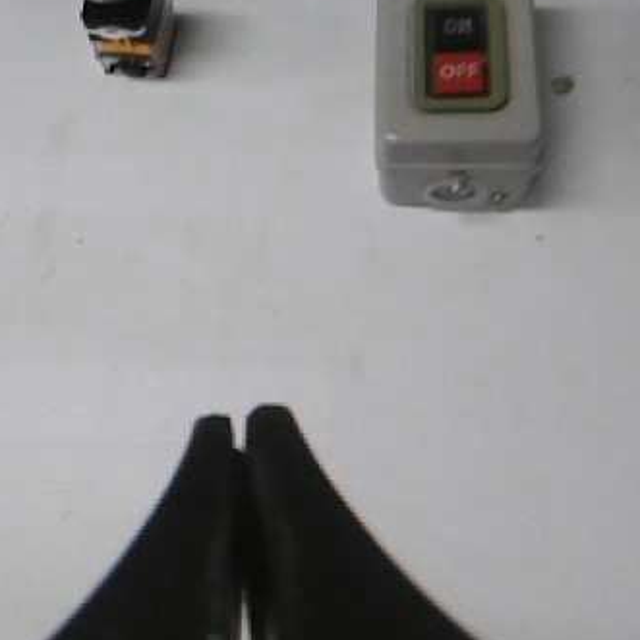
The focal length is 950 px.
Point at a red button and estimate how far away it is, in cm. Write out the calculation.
Location: (459, 74)
Edge pixels: (432, 73), (484, 73)
Size in the image = 484 − 432 = 52 px
Physical size ≈ 1.8 cm
Depth = focal length × physical size ÷ size in the image = 950 × 1.8 ÷ 52 = 32.9 cm
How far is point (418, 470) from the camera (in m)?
0.331
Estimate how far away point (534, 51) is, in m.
0.348
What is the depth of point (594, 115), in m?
0.389
